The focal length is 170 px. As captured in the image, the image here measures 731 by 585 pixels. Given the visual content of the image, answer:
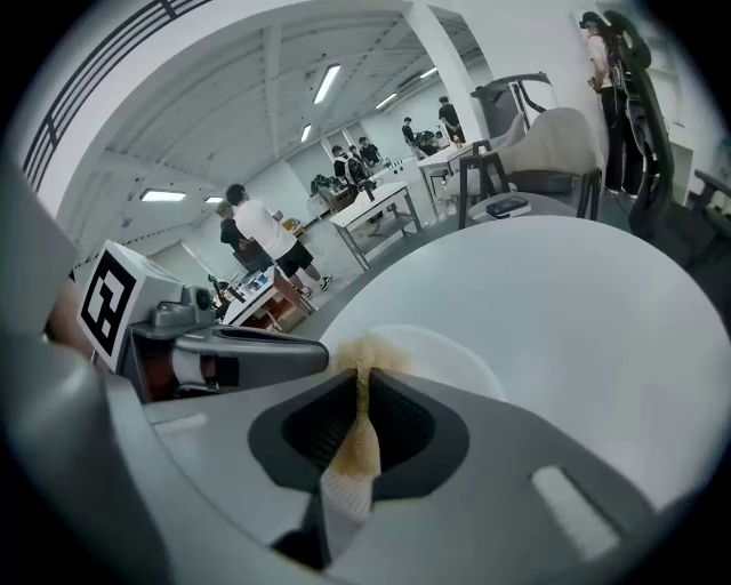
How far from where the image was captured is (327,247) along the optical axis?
354.8 centimetres

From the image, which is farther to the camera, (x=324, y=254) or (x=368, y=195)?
(x=324, y=254)

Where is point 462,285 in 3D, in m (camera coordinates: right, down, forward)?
(0.115, -0.002, 0.189)

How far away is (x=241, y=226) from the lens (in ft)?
5.348

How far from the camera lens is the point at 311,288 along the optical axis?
103.46 inches

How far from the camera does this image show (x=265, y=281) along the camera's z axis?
126.6 cm

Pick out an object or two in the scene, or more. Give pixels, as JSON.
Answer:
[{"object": "brown-stained scrubbing cloth", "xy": [356, 439]}, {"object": "plate", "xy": [446, 353]}]

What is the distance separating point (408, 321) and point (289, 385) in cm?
15.3

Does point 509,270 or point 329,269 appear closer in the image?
point 509,270

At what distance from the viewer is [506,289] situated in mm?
154

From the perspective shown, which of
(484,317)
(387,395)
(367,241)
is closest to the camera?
(387,395)

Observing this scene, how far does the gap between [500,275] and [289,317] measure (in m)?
1.722

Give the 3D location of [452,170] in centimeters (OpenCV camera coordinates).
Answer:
(92.7, -123.5, 151.5)

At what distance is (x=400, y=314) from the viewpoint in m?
0.210

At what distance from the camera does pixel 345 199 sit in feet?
10.505

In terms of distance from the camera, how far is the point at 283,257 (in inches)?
76.10

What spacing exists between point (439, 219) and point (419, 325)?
68.20 inches

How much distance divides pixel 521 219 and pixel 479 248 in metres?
0.087
